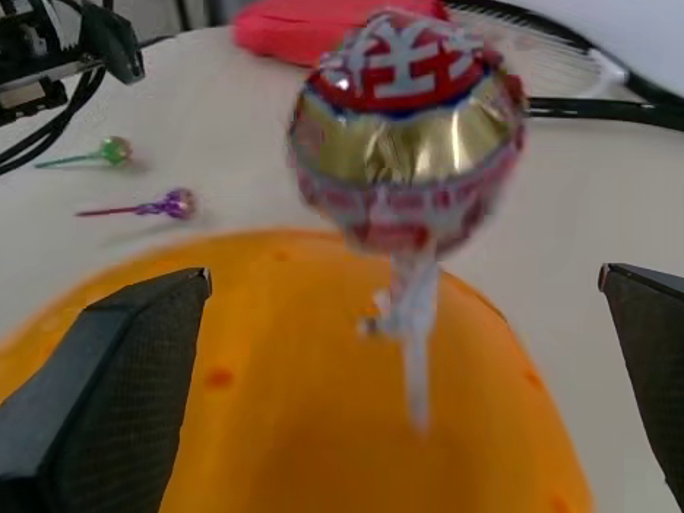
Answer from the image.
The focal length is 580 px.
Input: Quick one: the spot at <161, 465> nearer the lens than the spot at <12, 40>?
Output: yes
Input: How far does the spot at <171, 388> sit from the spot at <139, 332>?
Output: 14mm
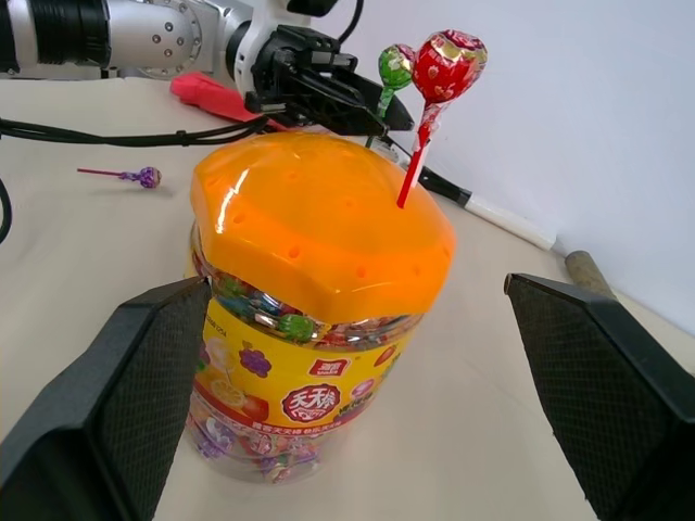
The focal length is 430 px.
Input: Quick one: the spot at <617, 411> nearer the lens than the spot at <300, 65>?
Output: yes
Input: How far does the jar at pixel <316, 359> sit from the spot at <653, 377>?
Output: 147mm
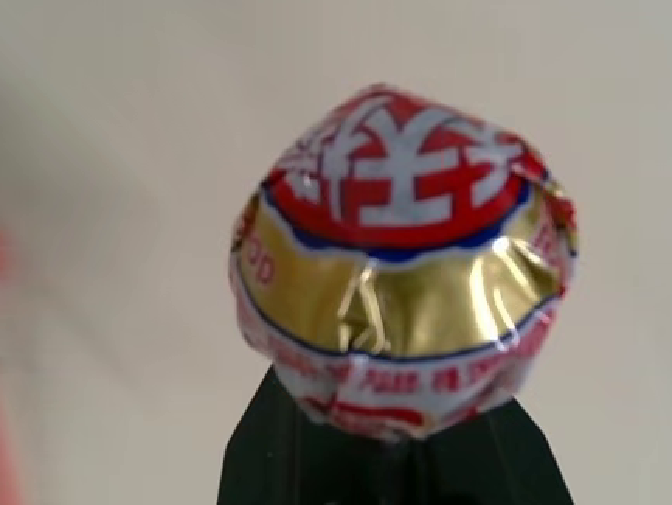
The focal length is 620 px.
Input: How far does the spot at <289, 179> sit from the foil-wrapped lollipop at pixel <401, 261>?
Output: 15mm
